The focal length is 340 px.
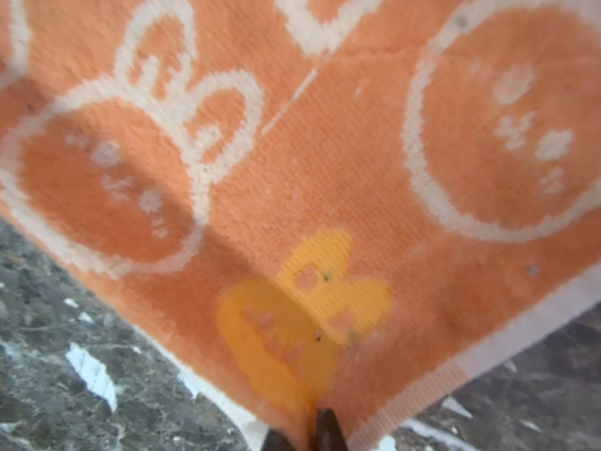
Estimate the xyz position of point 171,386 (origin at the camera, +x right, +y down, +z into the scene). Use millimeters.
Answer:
(-46, 54, 120)

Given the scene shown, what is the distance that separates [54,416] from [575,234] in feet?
0.608

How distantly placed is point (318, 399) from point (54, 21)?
0.111 metres

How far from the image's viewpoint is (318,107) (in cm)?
7.9

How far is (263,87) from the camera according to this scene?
79mm

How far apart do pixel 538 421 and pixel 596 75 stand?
0.091 metres

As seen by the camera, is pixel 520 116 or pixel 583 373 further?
pixel 583 373

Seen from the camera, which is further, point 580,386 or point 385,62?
point 580,386

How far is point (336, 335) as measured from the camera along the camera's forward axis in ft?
0.316

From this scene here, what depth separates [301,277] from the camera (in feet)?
0.304

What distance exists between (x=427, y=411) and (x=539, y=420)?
0.033m

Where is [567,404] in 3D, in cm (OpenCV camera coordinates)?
(7.9, 5.0, 9.8)

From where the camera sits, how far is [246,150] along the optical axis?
0.084 meters

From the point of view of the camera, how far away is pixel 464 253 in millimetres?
85

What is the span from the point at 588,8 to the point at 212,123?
81mm

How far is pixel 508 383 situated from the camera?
0.325ft

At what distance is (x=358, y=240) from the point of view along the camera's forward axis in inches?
3.43

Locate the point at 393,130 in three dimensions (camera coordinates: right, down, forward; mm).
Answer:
(21, -20, 78)

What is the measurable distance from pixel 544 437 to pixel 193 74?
13.9 cm

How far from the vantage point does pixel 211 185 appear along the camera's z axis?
0.088 metres
